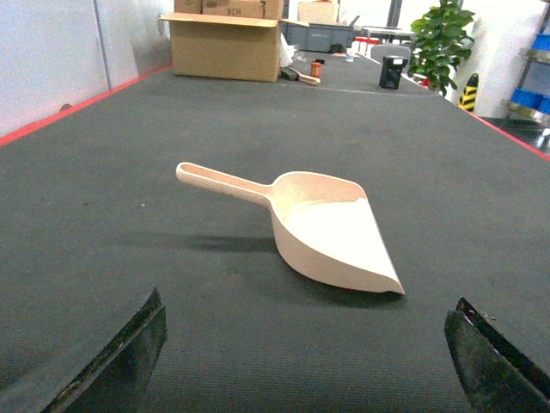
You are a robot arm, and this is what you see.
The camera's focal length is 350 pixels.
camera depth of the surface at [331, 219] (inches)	21.5
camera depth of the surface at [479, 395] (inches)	3.5
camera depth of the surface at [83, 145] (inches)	30.3
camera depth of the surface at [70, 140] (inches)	31.2
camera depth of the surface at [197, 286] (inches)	16.0
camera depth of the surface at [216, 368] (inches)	12.6
